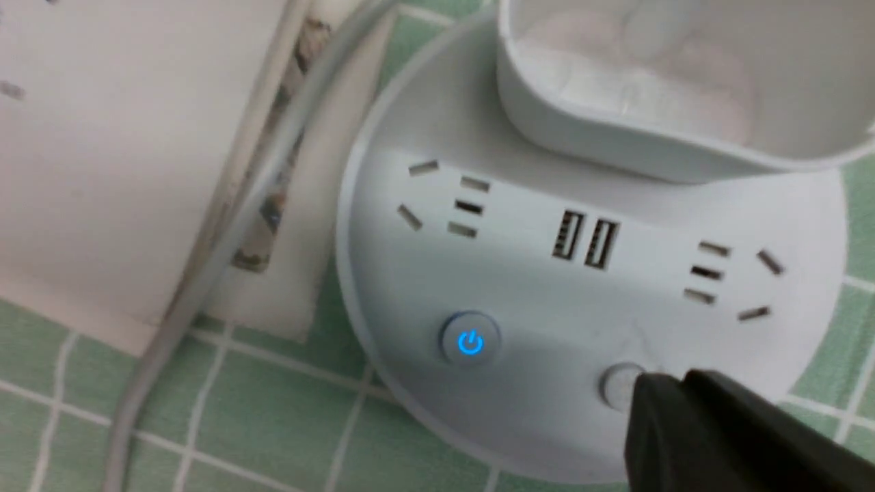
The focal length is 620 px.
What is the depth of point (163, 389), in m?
0.20
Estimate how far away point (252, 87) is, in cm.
16.0
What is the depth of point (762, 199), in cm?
15.9
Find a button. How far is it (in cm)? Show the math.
Position in the image: (469, 337)
Opposite edges: (441, 338), (500, 338)
Size in pixels = 500 - 441 = 59 px
True size ≈ 1.6 cm
Distance from the camera = focal length · true size / size in pixels = 620 · 1.6 / 59 = 16.8 cm
